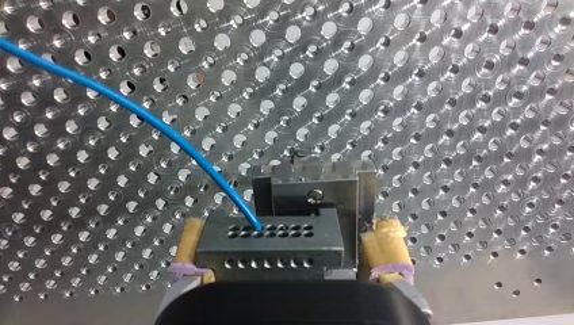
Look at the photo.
### Please report the distance between the lens and the dark grey connector at x=271, y=239. Answer in centimetres.
Somewhere near 11.2cm.

### What distance separates the spot at x=479, y=241 from the camera? Answer in centimetres.
Its depth is about 28.9cm.

### How far from the camera would you say the metal holder at x=312, y=186 is? Answer in centimetres.
Depth: 12.4cm.

### How far from the camera would you say the spot at x=363, y=90 is? Answer in centimetres.
Close to 23.9cm.

